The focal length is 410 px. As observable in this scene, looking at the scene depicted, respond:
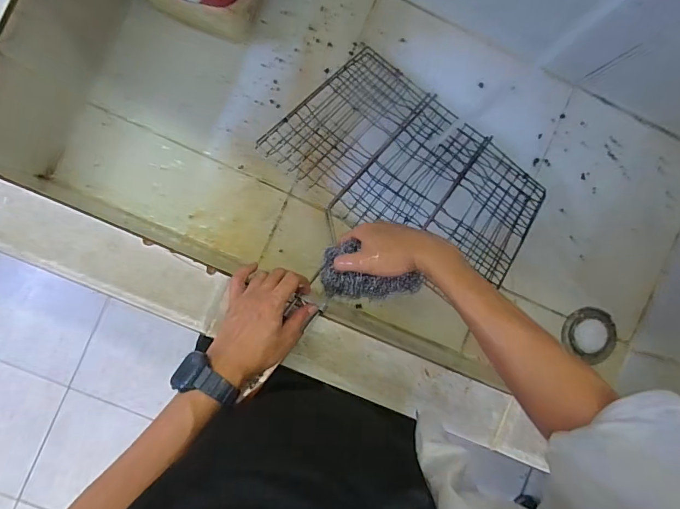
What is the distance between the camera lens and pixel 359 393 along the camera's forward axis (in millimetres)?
535

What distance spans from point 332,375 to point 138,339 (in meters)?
1.096

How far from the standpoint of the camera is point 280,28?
27.39 inches

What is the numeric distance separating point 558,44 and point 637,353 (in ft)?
1.830

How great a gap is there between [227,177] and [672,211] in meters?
0.819

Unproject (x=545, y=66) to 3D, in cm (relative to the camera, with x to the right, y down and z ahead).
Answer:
(35.2, -32.3, 70.3)

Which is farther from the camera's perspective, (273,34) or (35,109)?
(273,34)

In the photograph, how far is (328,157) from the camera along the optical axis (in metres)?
0.611

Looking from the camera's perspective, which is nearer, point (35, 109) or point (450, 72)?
point (35, 109)

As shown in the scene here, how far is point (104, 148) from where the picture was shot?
69.9 cm

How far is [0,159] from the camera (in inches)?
22.77

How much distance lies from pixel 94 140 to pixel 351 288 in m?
0.531

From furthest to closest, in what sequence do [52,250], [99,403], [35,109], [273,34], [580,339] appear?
[99,403], [580,339], [273,34], [35,109], [52,250]

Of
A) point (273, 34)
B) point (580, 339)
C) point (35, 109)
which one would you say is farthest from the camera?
point (580, 339)

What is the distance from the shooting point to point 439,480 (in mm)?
297

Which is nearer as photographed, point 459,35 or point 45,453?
point 459,35

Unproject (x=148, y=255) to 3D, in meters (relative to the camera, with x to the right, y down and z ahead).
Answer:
(-0.236, 0.001, 0.507)

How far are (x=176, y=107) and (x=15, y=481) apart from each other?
1.467 meters

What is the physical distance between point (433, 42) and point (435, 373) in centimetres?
55.6

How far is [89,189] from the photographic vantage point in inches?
27.72

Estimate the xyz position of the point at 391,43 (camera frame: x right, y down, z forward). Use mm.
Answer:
(89, -369, 717)

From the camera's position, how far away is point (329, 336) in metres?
0.526

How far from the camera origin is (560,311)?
756 millimetres
